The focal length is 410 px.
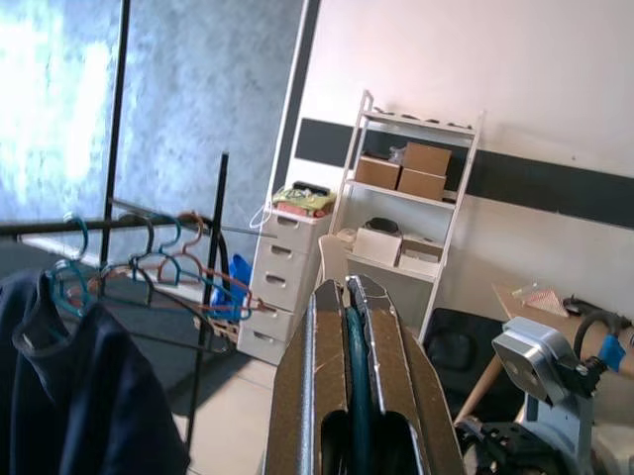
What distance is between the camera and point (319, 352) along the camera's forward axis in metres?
0.073

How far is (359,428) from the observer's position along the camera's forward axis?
0.212ft

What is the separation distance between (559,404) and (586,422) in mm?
19

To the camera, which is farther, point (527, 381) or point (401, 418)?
point (527, 381)

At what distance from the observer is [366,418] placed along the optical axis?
0.066m

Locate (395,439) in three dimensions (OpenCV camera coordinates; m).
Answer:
(0.012, 0.033, 0.064)

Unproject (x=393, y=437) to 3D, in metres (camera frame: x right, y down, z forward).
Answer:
(0.011, 0.033, 0.064)

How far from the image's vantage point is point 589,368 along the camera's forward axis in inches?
9.62

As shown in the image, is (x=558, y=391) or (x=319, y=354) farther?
(x=558, y=391)

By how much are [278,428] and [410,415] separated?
0.021 metres

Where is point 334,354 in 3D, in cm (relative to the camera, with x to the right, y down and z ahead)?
(0.2, 2.2, 7.3)

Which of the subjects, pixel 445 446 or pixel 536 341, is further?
pixel 536 341

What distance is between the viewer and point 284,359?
77 millimetres

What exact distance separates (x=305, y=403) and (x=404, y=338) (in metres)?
0.026

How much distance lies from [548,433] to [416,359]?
0.264 m

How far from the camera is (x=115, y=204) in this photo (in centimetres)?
98.8

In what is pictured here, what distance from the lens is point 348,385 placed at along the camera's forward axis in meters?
0.069

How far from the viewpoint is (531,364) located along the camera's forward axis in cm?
26.1

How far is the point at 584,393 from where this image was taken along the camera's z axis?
0.246 m

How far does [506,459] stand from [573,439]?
0.148 feet
